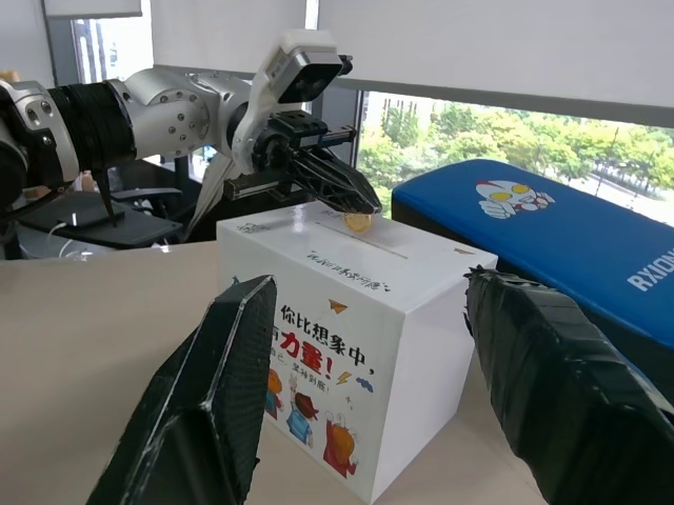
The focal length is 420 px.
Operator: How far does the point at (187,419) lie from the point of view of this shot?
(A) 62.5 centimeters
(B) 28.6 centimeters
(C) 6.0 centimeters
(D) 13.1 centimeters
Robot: C
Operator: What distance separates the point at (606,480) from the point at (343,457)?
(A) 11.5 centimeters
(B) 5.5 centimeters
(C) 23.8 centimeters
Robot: C
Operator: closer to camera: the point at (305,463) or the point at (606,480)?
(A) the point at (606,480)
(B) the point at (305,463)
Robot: A
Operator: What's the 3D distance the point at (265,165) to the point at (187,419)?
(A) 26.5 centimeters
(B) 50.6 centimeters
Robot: A
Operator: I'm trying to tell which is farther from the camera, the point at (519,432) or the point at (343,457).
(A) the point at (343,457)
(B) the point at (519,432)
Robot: A
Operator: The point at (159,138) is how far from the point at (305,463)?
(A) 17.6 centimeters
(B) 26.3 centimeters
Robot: B
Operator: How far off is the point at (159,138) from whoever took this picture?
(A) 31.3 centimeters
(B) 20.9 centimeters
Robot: A
